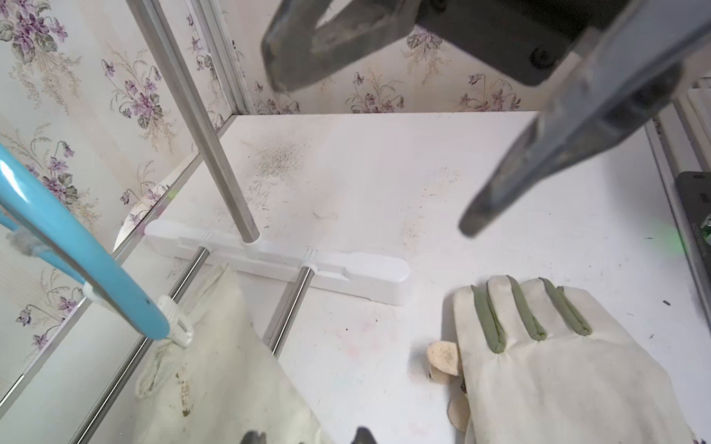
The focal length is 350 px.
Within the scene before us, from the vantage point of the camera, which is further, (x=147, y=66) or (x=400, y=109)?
(x=400, y=109)

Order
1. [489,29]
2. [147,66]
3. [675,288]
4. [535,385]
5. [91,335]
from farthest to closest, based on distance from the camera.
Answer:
[147,66]
[91,335]
[675,288]
[535,385]
[489,29]

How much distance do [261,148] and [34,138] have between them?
0.349 m

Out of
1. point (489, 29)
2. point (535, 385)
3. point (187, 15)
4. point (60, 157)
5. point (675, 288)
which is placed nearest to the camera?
point (489, 29)

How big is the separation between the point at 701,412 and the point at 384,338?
10.16 inches

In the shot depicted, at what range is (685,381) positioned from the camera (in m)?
0.337

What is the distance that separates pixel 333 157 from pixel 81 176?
1.328 ft

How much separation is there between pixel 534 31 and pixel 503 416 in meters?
0.273

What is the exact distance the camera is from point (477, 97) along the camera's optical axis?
723mm

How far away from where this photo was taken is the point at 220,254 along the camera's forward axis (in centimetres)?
46.7

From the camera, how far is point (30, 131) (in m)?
0.439

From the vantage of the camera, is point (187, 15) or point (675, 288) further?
point (187, 15)

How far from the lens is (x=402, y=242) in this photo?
476 millimetres

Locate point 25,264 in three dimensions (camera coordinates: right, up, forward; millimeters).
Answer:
(-455, -54, 431)

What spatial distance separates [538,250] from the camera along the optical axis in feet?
1.461

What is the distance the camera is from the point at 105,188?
1.790 feet

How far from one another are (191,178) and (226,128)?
180 mm

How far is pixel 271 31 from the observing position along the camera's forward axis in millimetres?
83

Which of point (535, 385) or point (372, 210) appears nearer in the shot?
point (535, 385)

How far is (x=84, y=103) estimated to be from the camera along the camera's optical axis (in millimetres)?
506

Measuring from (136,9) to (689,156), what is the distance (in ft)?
2.109

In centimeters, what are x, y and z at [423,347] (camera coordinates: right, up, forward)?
(6.8, -12.3, 37.7)

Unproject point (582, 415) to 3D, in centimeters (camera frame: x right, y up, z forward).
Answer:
(16.9, -13.8, 28.7)
